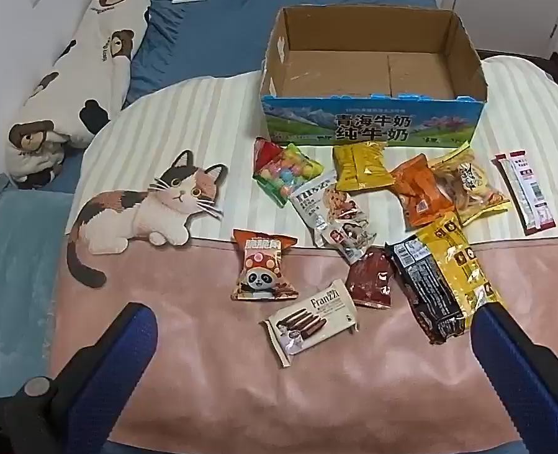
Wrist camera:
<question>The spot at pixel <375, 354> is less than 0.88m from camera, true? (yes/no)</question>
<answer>yes</answer>
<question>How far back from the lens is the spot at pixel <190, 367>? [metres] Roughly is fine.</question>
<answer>0.49m</answer>
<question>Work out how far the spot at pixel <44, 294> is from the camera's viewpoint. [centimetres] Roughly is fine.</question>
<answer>80cm</answer>
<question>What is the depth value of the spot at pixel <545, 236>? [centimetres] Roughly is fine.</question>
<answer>49cm</answer>
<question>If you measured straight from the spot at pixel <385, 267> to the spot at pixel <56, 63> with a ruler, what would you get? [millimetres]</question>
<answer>1338mm</answer>
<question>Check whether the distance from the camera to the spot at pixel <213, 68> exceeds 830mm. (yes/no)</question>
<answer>yes</answer>
